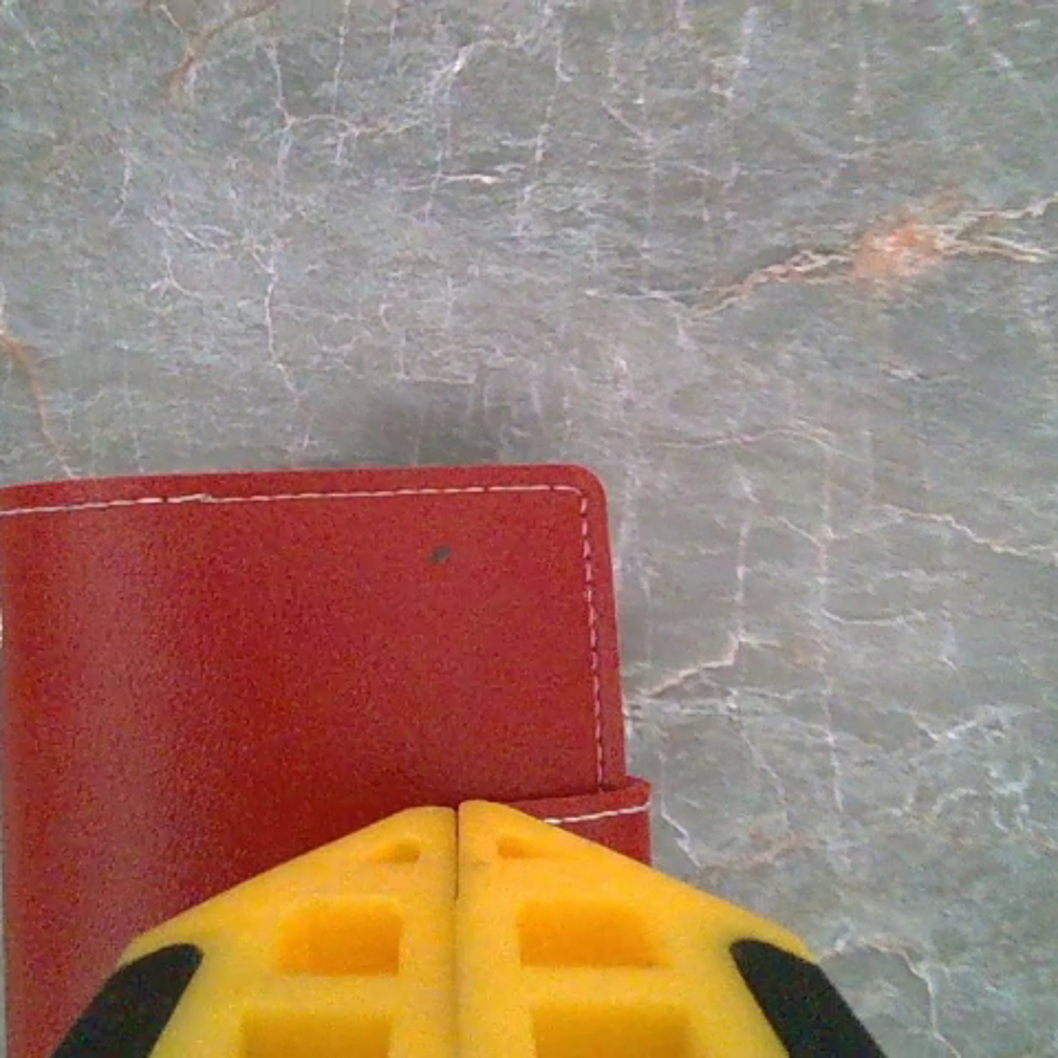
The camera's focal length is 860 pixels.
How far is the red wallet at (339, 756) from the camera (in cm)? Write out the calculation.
Real size ≈ 7.5 cm
Endpoints: (2, 770), (623, 746)
Apparent size = sqrt((623 - 2)^2 + (770 - 746)^2) = 621 px
Depth = focal length * real size / apparent size = 860 * 7.5 / 621 = 10.4 cm
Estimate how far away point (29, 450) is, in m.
0.149
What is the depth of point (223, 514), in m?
0.100
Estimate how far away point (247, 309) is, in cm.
14.7
